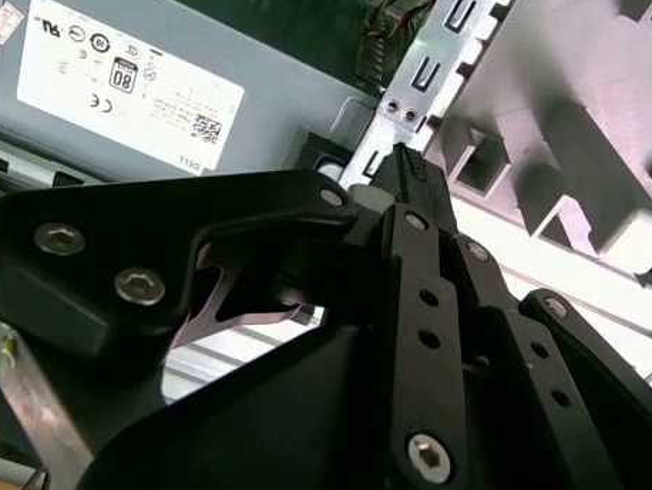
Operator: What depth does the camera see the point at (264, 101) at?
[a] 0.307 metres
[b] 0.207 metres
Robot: b
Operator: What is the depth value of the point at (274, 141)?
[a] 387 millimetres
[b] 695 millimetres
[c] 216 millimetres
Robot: c
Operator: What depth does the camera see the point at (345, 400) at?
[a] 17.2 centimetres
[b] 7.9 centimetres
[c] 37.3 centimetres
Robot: b
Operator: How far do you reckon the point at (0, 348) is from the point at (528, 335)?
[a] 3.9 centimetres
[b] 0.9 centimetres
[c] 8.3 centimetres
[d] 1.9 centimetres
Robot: c
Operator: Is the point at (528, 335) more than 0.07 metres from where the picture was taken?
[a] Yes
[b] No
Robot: a
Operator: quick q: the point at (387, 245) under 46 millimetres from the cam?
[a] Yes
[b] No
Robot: b
